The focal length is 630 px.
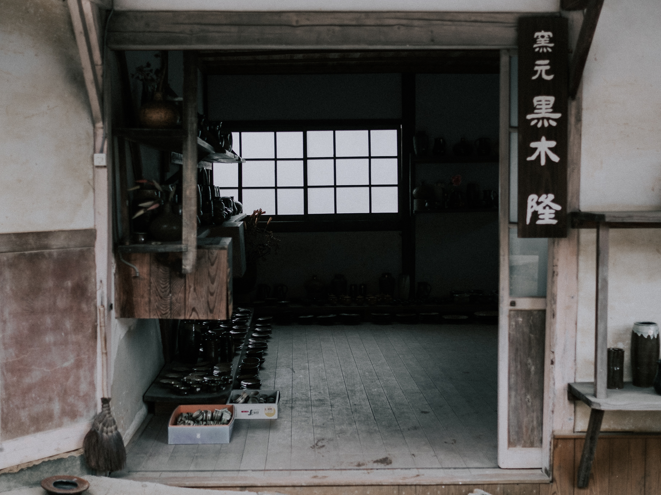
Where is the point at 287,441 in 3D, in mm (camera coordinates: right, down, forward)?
(-241, 1081, 3540)

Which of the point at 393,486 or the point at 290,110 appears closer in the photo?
the point at 393,486

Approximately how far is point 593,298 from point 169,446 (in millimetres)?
2358

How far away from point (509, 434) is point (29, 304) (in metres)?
2.41

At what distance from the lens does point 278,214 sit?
24.9 ft

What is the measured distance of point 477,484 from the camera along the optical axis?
311cm

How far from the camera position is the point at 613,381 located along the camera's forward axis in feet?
9.95

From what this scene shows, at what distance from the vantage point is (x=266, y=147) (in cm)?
756

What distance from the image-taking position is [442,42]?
3.01 meters

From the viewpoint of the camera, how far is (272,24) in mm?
2967

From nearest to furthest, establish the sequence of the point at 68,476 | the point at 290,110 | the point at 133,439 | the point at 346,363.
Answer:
the point at 68,476 → the point at 133,439 → the point at 346,363 → the point at 290,110

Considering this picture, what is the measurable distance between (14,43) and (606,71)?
2735 millimetres

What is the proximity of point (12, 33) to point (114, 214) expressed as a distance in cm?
96

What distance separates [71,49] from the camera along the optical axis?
2876 millimetres

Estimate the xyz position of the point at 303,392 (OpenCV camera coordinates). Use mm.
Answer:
(-191, 1028, 4495)

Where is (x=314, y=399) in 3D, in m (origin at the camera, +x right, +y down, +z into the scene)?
(-0.11, 1.04, 4.32)

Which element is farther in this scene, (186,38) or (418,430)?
(418,430)

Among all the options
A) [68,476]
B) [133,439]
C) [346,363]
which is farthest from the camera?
[346,363]

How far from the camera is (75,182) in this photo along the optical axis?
2.89 m

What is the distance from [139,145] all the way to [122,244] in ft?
2.53

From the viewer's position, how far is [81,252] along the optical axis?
9.58 feet

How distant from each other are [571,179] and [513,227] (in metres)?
0.36

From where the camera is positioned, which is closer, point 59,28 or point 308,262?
point 59,28
